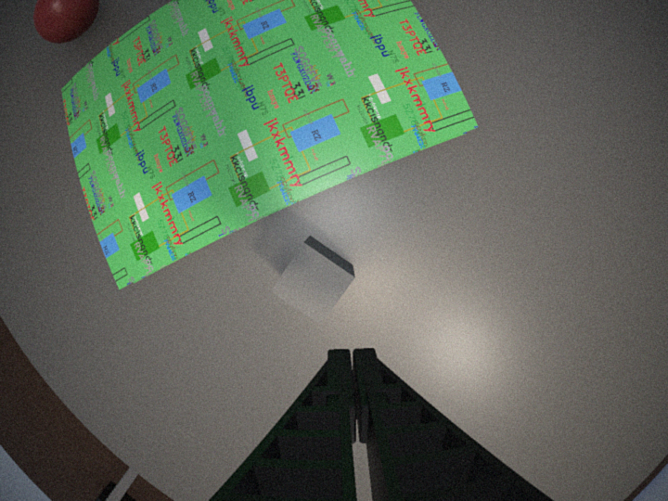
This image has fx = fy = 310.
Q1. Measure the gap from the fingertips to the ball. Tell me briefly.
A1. Around 28.2 cm, I'd say.

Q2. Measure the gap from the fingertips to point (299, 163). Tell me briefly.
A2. Around 9.9 cm, I'd say.

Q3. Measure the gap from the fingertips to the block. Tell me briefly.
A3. Around 5.5 cm, I'd say.

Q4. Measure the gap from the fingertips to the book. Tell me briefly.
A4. Around 12.9 cm, I'd say.

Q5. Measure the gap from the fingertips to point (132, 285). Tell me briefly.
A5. Around 16.7 cm, I'd say.

